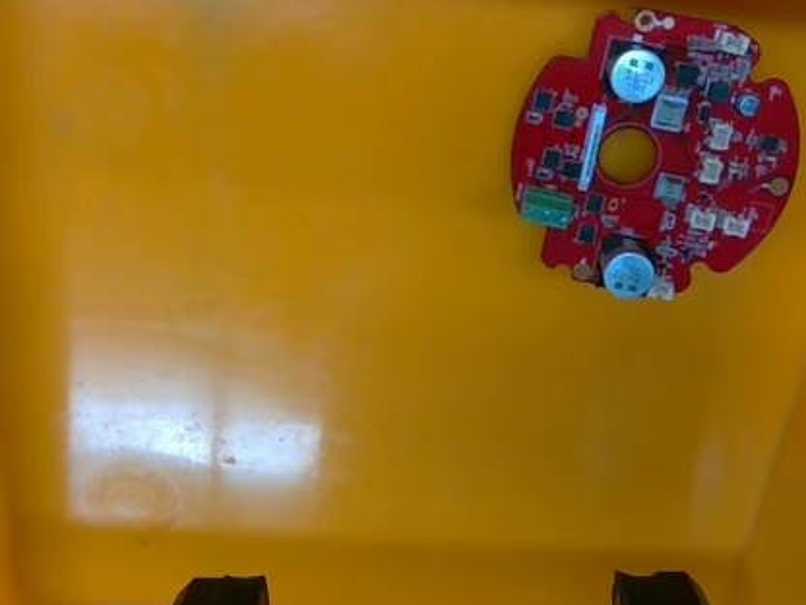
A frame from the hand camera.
narrower than 4 cm, the circuit board seen at (725, 161)?
Options: No | Yes
No
How far away from the viewer does the circuit board seen at (725, 161) sit?
Options: 24.3 cm | 12.3 cm
24.3 cm
What is the depth value of the yellow bin seen at (276, 6)?
Options: 32.7 cm | 45.9 cm | 64.5 cm | 23.3 cm
23.3 cm
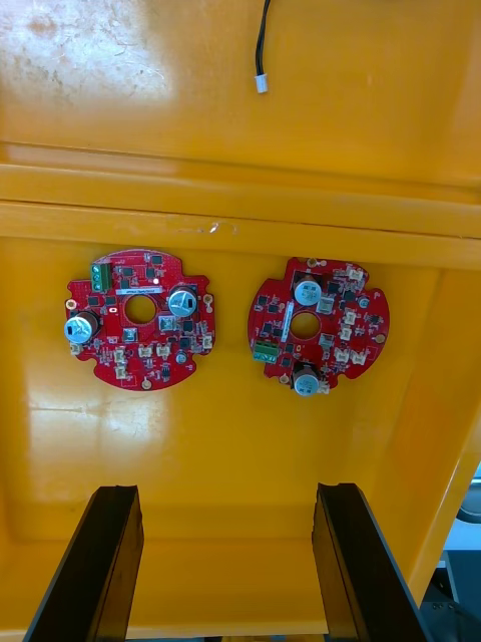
How far away from the viewer does the circuit board seen at (97, 319) sit?
Options: 12.3 cm | 96.8 cm | 48.7 cm | 24.5 cm
24.5 cm
